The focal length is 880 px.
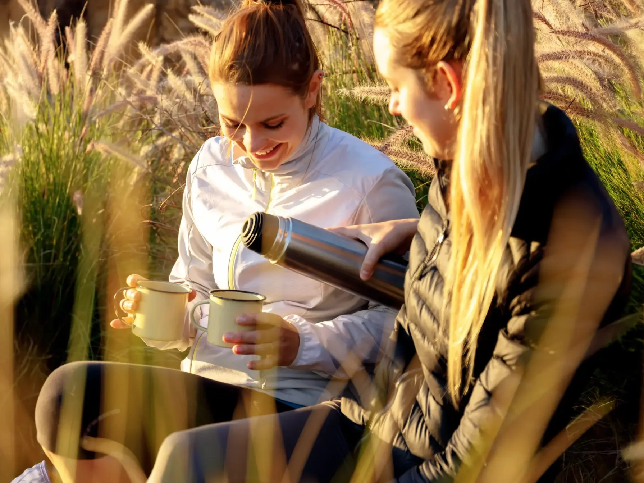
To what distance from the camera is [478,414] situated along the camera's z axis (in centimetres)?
142

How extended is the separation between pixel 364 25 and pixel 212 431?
5.57ft

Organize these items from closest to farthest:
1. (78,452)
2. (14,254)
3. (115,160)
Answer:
(78,452)
(14,254)
(115,160)

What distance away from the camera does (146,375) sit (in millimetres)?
2027

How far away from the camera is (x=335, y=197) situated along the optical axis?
7.10 ft

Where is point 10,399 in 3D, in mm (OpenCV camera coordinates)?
(-1015, 515, 2885)

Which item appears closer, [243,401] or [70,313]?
[243,401]

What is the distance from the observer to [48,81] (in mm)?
3312

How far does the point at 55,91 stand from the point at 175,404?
1.65 metres

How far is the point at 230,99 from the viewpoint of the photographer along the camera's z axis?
2.11 metres

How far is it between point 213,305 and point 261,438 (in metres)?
0.33

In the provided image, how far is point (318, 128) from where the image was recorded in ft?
7.38

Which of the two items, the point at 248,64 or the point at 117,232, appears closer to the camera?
the point at 248,64

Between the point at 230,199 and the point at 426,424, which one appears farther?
the point at 230,199

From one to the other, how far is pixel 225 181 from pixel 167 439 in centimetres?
89

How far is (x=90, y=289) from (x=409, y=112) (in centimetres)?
180

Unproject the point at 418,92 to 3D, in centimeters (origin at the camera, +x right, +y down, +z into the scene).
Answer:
(16, -26, 152)

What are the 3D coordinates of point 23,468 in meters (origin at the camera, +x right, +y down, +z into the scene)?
(-0.99, 0.75, 2.93)

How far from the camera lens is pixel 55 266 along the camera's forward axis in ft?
9.81

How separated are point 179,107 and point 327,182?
4.50ft

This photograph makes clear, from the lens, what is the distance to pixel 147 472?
6.84 feet

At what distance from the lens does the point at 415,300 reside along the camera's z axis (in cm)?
165

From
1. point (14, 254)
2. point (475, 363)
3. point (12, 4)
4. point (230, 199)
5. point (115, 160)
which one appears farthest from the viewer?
point (12, 4)
